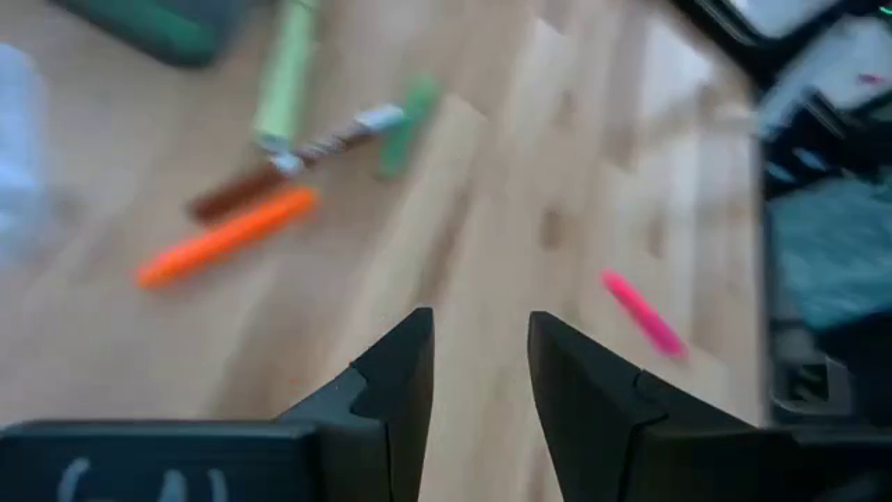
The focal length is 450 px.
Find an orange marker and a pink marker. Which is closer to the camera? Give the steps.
Orange marker: at (248, 227), depth ≈ 21.8 cm
Pink marker: at (655, 326), depth ≈ 34.3 cm
Comparison: 21.8 < 34.3
Answer: orange marker
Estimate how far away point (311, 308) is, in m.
0.228
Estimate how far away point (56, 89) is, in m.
0.202
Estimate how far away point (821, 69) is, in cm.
52.8
